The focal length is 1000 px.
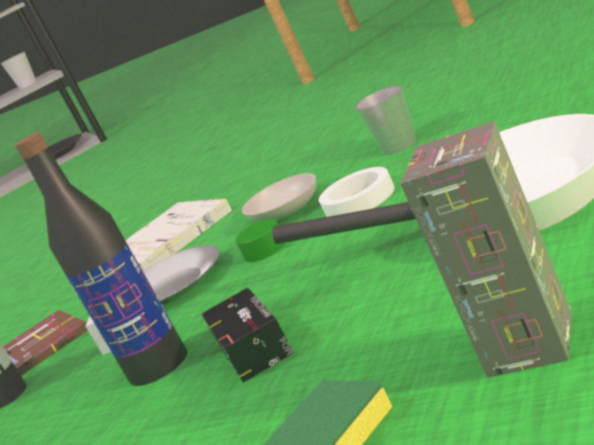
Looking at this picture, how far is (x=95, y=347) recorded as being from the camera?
1311mm

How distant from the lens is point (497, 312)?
0.81m

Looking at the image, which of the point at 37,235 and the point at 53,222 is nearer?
the point at 53,222

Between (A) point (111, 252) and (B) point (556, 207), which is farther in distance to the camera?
(A) point (111, 252)

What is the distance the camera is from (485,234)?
77.6 centimetres

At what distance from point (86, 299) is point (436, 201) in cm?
48.2

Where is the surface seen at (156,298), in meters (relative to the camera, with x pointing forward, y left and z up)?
(1.136, 0.159, -0.087)

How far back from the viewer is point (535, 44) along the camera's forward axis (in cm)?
167.8

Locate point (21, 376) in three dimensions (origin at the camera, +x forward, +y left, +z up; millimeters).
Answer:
(1293, 355, -199)

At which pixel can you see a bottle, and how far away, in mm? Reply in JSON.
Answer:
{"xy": [104, 273], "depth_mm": 1086}

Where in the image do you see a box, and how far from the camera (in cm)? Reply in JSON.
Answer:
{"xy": [489, 250], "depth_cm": 78.2}

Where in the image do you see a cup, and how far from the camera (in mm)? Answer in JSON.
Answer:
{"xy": [388, 119], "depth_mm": 1456}

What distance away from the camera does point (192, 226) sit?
1.54 metres

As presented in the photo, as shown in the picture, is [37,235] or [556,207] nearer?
[556,207]

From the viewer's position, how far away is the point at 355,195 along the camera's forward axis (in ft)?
4.33

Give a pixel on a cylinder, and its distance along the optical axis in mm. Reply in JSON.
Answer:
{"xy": [258, 241], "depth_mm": 1318}

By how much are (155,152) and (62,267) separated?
1.17 meters

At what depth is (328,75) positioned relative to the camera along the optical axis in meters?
2.17

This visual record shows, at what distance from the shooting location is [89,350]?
1.31 m

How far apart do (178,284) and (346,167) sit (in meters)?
0.33

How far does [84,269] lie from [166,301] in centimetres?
26.2
